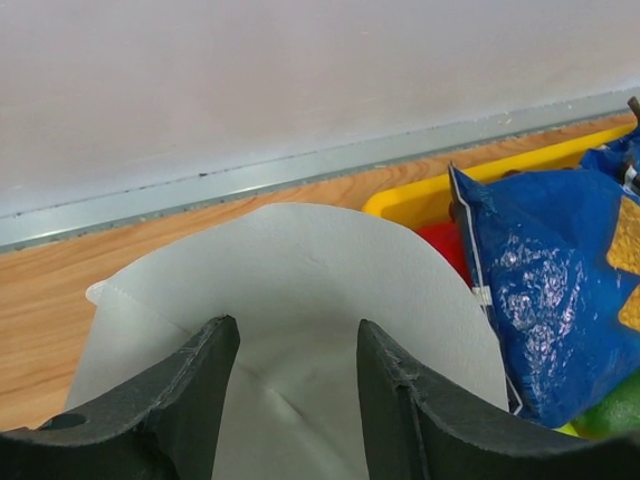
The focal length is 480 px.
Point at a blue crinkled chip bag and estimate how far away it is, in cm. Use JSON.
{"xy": [538, 217], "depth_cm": 29.0}
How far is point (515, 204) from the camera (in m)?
0.29
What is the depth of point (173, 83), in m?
0.28
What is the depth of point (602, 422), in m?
0.33
